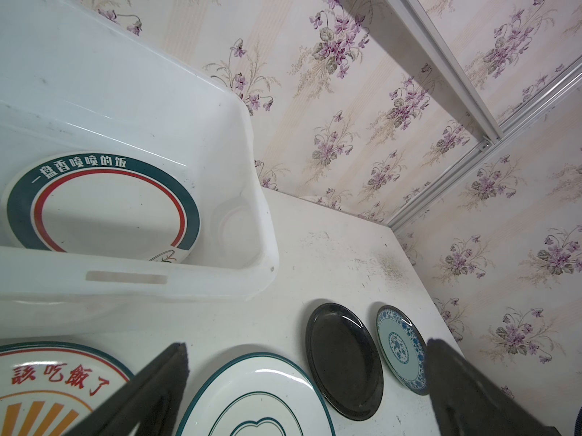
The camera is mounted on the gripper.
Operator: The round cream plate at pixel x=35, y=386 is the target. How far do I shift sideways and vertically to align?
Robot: left 203 mm and down 102 mm
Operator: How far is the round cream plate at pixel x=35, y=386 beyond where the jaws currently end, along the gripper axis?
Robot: 51 mm
